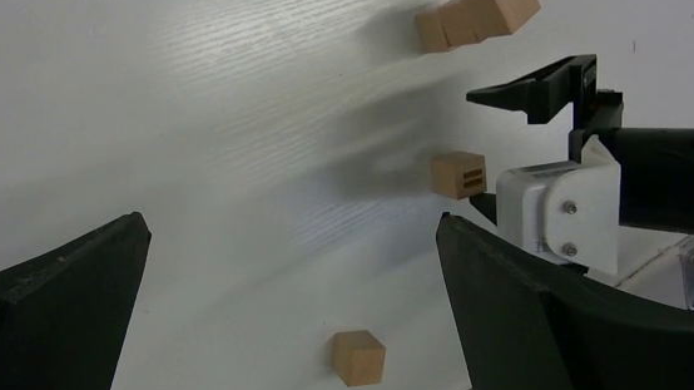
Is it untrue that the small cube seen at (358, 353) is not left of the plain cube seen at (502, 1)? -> Yes
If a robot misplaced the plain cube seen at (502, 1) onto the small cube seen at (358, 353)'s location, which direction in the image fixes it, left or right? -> Right
